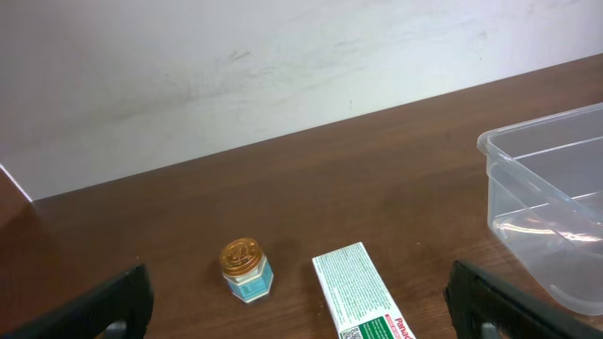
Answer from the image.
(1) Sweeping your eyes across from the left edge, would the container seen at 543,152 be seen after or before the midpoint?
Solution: after
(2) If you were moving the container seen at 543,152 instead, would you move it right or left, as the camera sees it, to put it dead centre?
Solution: left
